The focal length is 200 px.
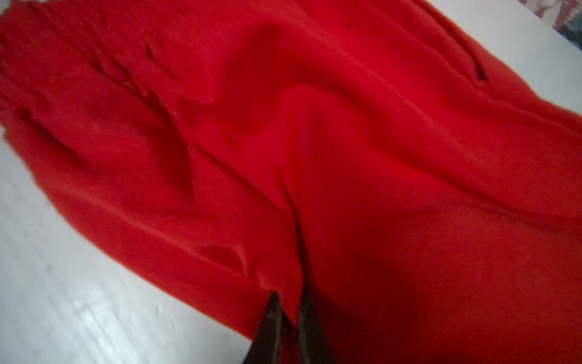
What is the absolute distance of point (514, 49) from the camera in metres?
0.230

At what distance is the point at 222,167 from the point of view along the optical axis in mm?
95

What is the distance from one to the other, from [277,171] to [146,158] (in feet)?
0.186

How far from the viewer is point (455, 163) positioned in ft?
0.377

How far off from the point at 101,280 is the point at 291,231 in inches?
3.33

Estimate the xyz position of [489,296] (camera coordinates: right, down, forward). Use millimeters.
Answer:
(111, 61, 113)

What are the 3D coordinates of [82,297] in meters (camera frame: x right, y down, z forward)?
(-0.086, 0.046, 0.084)

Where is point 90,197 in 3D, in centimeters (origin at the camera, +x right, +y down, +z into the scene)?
(-8.2, 0.7, 8.4)

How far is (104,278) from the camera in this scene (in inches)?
3.45

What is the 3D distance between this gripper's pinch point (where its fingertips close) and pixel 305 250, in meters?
0.021

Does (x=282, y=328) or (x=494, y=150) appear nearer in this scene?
(x=282, y=328)

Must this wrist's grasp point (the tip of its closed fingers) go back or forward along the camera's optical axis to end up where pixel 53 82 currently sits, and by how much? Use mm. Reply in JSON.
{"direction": "back", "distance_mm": 19}

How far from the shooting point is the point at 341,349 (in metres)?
0.093

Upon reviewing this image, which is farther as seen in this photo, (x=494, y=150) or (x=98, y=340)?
(x=494, y=150)

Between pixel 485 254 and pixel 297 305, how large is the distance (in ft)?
0.373

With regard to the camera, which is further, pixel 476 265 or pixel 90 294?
pixel 476 265

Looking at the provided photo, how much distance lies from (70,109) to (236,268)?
8.6 cm

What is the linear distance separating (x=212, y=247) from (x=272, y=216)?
30 millimetres

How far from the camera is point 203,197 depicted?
3.65 inches

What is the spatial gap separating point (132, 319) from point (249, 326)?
0.049 metres

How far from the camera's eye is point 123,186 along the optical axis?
8.5 centimetres

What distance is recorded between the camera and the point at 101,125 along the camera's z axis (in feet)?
0.258

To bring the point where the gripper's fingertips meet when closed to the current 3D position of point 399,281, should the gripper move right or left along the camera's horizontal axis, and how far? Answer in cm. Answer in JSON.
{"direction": "right", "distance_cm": 5.8}

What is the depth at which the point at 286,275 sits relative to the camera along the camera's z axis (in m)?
0.091

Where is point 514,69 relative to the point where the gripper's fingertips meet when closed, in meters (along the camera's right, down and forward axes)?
(0.237, -0.159, 0.120)
